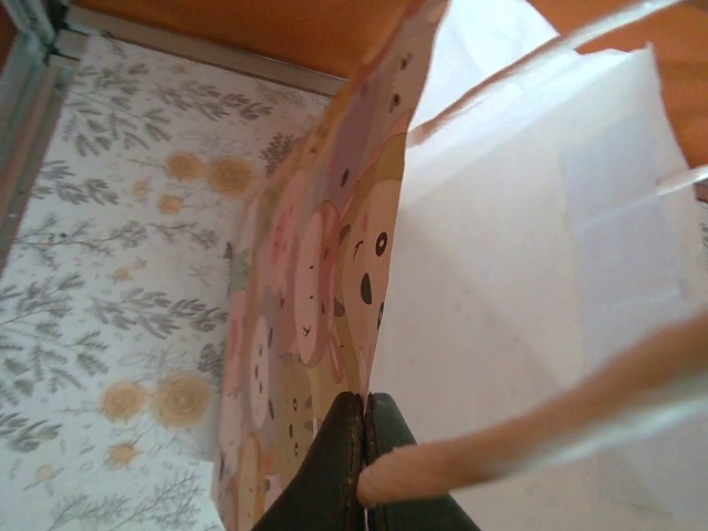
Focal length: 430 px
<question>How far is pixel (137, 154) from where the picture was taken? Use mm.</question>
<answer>374 mm</answer>
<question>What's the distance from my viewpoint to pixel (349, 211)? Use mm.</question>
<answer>86 mm</answer>
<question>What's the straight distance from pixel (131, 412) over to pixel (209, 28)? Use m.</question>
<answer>0.365 m</answer>
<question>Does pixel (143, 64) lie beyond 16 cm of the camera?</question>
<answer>yes</answer>
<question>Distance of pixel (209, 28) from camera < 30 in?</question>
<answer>yes</answer>
